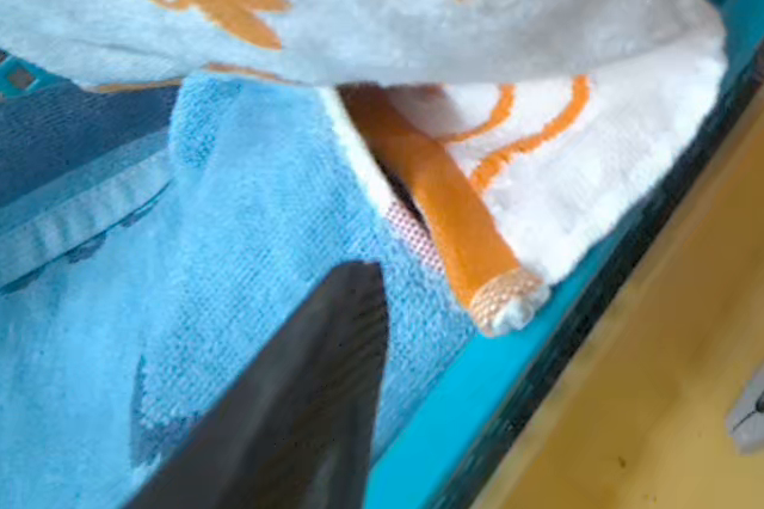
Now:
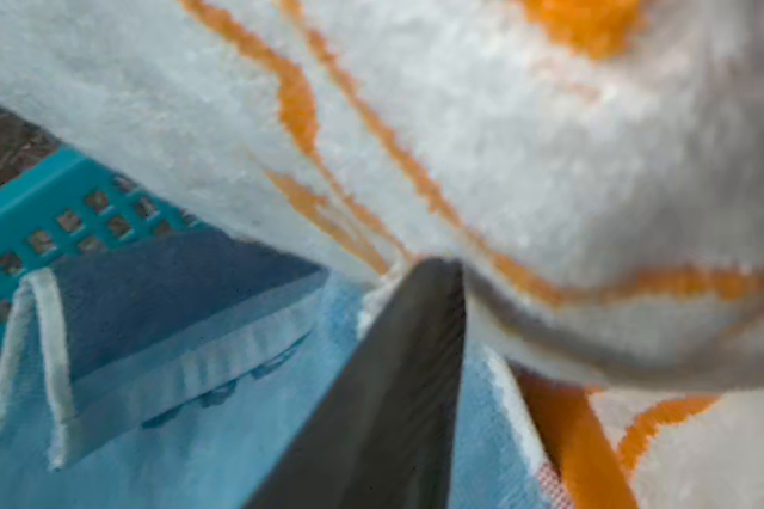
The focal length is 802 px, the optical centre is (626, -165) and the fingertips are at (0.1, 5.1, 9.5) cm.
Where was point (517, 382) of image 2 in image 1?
[353, 120]
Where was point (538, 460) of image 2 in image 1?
[387, 201]
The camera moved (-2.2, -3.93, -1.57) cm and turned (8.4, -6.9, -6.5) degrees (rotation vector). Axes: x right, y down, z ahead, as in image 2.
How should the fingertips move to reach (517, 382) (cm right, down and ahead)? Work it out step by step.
Same point in image 1: (353, 120)
Lens distortion: small, but non-square pixels can throw off triangulation
Estimated depth: about 20.3 cm
Right of the camera: about -2.8 cm
Down from the camera: about 12.9 cm
From the fingertips = (right, down, depth) - fingertips = (-2.8, 12.9, 20.3) - (0.1, 5.1, 9.5) = (-2.9, 7.8, 10.8) cm
Between the fingers? no
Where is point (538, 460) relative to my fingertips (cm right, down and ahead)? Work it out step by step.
Same point in image 1: (387, 201)
Lens distortion: small, but non-square pixels can throw off triangulation
Estimated depth: about 19.4 cm
Right of the camera: about -2.1 cm
Down from the camera: about 14.1 cm
From the fingertips = (right, down, depth) - fingertips = (-2.1, 14.1, 19.4) - (0.1, 5.1, 9.5) = (-2.2, 9.0, 9.9) cm
Between the fingers? no
